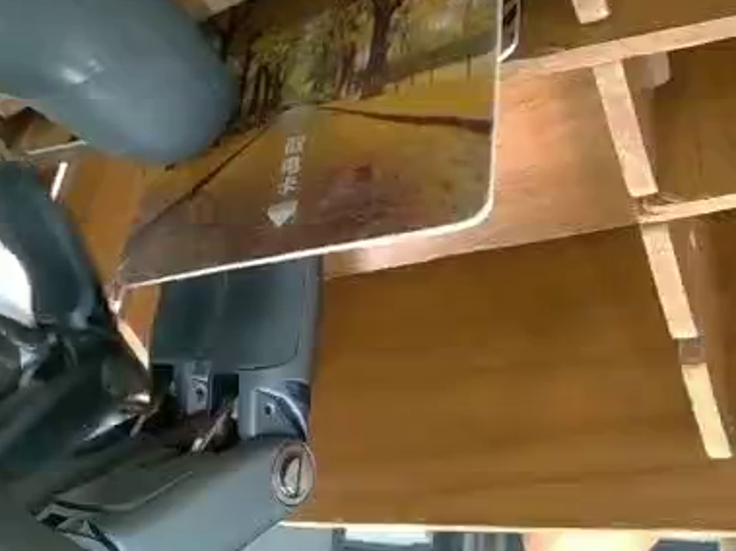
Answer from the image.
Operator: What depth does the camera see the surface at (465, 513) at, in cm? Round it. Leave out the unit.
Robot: 16
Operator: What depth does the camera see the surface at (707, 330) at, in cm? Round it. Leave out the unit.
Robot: 14
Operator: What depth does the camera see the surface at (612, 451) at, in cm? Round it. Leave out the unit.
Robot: 16
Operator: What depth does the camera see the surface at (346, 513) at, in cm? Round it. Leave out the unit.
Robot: 18
